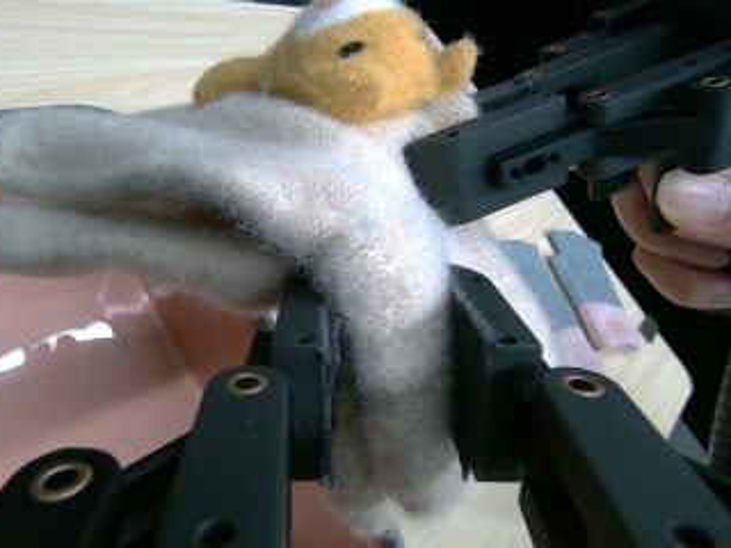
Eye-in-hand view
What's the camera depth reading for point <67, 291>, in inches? Estimated at 10.5 in.
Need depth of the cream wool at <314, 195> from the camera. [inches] 3.7 in from the camera.
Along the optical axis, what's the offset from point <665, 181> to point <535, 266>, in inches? I'd say 15.6 in.
